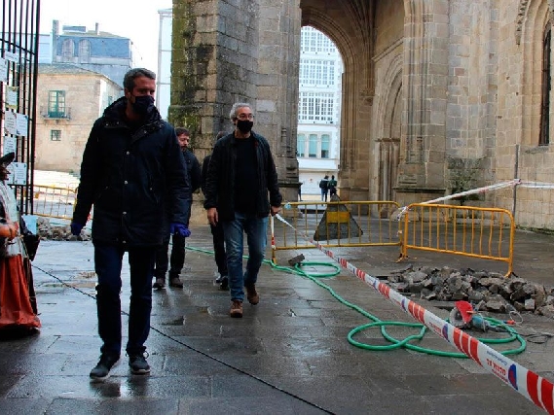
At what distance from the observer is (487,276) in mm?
7289

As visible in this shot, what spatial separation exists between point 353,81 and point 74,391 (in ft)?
79.0

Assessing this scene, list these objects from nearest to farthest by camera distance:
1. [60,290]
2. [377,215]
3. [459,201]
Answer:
[60,290] < [459,201] < [377,215]

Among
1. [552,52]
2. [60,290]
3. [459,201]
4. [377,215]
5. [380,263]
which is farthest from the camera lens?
[377,215]

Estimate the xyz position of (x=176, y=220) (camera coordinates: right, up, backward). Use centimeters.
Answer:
(-61, -8, -409)

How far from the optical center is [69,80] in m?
56.2

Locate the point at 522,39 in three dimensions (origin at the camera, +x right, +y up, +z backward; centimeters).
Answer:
(596, 409, -1623)

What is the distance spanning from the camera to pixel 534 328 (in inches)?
216

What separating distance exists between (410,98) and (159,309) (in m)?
13.5

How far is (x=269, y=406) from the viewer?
3.46m

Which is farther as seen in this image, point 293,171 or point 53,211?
point 53,211

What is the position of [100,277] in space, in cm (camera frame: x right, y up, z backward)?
(-105, -42, -397)

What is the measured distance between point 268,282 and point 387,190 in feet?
56.1

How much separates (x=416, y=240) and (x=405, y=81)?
693cm

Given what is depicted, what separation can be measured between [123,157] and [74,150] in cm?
5349

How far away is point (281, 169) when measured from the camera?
1677 centimetres

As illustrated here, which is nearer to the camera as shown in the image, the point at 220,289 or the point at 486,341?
the point at 486,341

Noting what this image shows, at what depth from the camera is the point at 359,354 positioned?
454 centimetres

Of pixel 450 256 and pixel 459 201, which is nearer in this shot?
pixel 450 256

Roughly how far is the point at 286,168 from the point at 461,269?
9.10m

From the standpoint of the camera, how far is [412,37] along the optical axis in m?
18.1

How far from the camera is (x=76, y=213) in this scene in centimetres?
402

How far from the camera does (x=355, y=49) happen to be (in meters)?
26.6
